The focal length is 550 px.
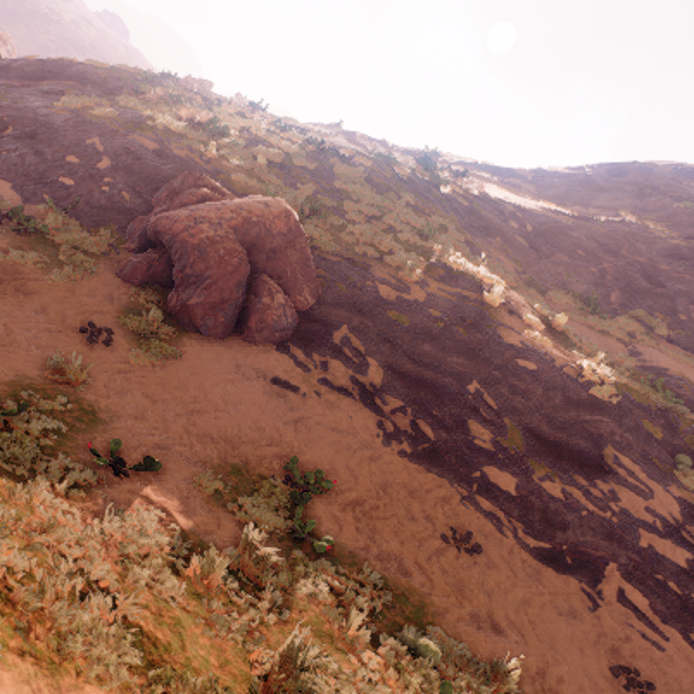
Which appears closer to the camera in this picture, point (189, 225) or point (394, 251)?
point (189, 225)

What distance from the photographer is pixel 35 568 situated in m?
3.66

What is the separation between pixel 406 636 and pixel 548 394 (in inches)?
317

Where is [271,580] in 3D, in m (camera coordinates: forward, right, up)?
(5.57, -0.80, -2.49)

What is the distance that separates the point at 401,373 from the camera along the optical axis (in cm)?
1192

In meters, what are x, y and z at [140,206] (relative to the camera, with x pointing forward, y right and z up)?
(13.81, -5.27, 3.53)

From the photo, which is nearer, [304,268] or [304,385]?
[304,385]

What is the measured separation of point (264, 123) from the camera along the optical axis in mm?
23610

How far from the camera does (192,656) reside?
13.2 ft

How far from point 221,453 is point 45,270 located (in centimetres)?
575

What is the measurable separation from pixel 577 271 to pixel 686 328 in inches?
171

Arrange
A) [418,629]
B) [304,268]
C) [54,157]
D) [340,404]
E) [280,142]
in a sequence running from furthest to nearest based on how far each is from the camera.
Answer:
[280,142], [54,157], [304,268], [340,404], [418,629]

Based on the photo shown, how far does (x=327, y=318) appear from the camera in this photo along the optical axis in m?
12.7

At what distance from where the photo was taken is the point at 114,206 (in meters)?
13.5

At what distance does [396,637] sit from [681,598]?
6.20 meters

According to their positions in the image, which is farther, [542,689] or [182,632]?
[542,689]

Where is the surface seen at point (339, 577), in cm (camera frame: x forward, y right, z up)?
(631, -11, -272)

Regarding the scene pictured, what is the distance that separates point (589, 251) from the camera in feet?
83.6

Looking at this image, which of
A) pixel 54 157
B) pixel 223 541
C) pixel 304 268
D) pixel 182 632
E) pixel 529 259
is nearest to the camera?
pixel 182 632

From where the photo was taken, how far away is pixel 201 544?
18.1 feet

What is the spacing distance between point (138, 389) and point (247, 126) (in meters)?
16.4

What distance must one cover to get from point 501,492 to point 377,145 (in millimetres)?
25135

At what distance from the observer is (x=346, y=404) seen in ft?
34.9
